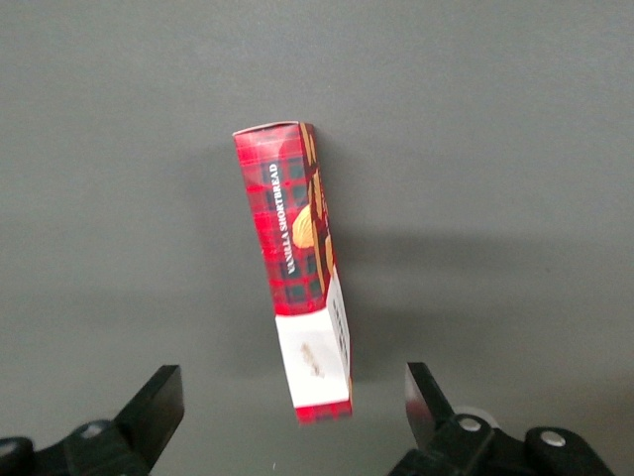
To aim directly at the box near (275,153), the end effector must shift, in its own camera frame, up.
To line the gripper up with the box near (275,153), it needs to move 0.012 metres left.
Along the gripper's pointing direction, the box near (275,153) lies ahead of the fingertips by 0.071 metres.
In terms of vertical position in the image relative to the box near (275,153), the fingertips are further down.
